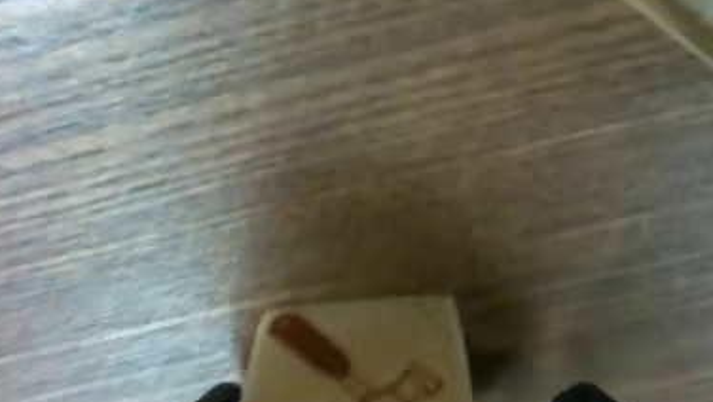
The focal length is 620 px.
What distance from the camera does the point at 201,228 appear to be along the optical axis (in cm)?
9.0

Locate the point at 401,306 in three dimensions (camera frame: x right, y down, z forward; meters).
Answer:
(0.007, 0.016, 0.092)

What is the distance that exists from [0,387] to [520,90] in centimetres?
9.5

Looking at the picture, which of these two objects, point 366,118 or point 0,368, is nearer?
point 366,118

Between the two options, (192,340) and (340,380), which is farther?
(192,340)

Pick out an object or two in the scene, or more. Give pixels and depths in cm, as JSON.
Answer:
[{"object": "hammer cube", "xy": [357, 376], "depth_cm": 7.9}]

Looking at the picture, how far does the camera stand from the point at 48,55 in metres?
0.080

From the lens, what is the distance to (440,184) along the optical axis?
0.279 feet

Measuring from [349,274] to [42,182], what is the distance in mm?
44

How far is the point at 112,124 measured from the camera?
83mm

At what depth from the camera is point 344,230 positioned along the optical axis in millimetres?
89

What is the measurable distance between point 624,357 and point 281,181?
6.2 centimetres

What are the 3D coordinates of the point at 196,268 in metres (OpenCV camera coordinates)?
(-0.023, 0.010, 0.093)

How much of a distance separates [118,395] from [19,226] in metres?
0.033

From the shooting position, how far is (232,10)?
0.249ft

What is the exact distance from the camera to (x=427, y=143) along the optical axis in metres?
0.082

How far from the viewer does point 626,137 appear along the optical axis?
0.080 metres
